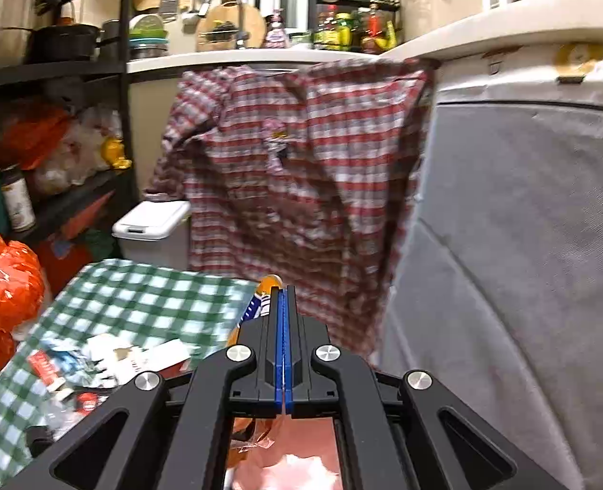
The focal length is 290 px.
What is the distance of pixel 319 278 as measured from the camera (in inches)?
33.34

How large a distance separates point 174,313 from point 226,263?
49.2 centimetres

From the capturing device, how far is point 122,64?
2.239ft

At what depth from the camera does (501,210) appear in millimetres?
245

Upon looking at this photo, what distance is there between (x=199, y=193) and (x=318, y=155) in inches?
18.77

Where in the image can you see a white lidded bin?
[153,227]

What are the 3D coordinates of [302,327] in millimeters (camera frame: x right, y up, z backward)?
(1, -28, -97)

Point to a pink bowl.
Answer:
(291, 485)

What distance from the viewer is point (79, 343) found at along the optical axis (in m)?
0.41

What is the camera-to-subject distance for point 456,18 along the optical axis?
0.67 metres

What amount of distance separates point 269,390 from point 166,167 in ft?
3.06

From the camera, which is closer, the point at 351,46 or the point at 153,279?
the point at 153,279

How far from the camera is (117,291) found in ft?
1.83

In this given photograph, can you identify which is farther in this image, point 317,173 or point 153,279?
point 317,173

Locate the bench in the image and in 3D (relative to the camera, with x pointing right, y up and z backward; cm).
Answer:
[148,294], at (-32.7, -11.2, -56.7)

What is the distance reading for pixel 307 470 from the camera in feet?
1.50

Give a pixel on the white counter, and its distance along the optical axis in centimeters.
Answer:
[258,58], 71.3 centimeters

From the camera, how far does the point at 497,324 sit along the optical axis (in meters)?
0.23

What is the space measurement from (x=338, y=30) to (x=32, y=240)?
132.5 cm

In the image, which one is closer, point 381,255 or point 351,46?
point 381,255

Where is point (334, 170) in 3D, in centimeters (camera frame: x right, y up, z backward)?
(6.9, 15.1, -58.1)

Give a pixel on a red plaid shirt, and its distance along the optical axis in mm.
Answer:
(291, 170), 743 mm
